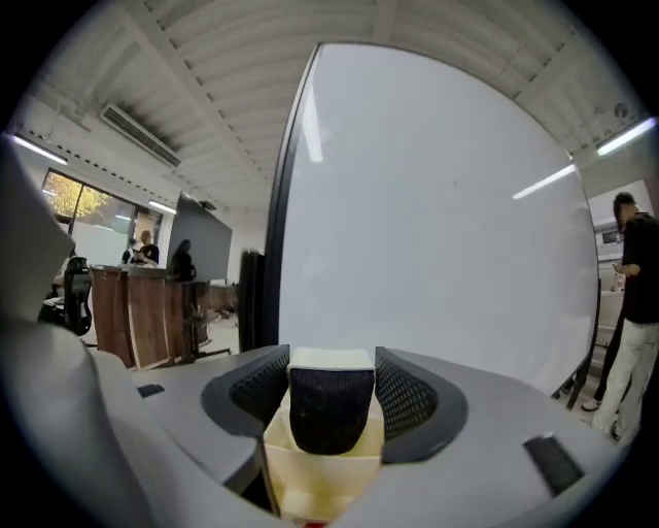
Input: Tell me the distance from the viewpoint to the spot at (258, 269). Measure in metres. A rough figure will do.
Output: It's about 0.15 m away.
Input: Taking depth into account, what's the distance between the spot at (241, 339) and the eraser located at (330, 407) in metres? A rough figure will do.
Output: They're about 0.11 m apart.
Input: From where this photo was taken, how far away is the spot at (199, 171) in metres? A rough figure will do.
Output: It's roughly 2.16 m from the lens.
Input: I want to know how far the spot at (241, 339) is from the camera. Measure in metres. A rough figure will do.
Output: Somewhere near 0.14 m.
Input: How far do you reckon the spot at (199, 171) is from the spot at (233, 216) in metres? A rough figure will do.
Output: I'd say 1.81 m.
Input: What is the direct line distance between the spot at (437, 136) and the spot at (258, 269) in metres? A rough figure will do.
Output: It's about 0.29 m.
